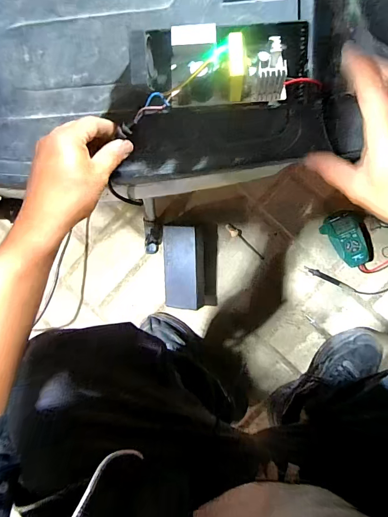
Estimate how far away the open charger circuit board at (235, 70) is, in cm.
31.9
